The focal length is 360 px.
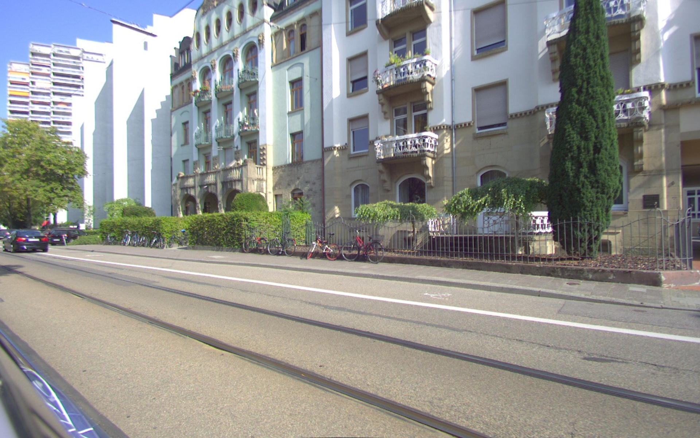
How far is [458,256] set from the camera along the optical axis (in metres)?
12.6

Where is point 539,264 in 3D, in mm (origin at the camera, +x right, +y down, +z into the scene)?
(5137, 1199, 9618)

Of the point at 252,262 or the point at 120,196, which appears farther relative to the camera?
the point at 120,196

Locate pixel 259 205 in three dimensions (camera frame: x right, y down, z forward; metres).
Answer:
(-4.63, -0.64, 19.88)

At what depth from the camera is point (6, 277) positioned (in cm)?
1119

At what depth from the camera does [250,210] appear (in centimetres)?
1949

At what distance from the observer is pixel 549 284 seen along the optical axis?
8.49 m

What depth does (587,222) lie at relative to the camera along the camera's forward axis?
29.2 feet

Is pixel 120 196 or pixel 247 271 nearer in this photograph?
pixel 247 271

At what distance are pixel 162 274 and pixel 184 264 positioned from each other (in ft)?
11.5

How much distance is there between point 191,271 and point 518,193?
10.6 metres

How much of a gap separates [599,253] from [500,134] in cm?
771

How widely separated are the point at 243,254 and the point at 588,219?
13730mm

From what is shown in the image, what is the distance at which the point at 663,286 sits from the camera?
7852 mm

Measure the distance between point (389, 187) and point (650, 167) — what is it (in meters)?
10.4

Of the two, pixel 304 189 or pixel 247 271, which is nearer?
pixel 247 271

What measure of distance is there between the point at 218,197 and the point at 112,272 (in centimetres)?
1432

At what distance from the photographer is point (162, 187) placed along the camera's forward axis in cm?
4002

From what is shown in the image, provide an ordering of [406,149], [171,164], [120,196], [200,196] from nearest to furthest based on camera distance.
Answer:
[406,149] → [200,196] → [171,164] → [120,196]

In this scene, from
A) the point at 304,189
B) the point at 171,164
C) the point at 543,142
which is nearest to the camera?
the point at 543,142

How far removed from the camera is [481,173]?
1662 cm

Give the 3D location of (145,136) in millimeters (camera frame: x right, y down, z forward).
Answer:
(-21576, -8533, 39476)

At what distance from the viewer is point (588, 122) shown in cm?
914
